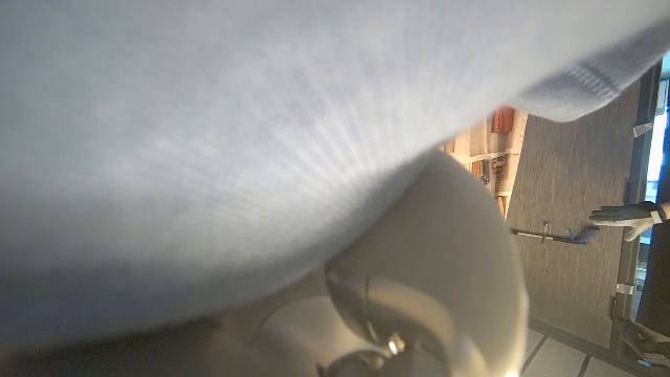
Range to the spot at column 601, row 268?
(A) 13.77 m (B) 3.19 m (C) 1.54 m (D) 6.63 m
C
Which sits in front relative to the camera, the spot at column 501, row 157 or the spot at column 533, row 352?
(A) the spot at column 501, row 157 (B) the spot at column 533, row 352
A
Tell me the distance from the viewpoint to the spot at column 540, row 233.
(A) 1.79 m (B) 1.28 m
A
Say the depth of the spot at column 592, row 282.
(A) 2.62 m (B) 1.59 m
B
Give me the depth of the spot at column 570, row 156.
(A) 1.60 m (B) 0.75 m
A
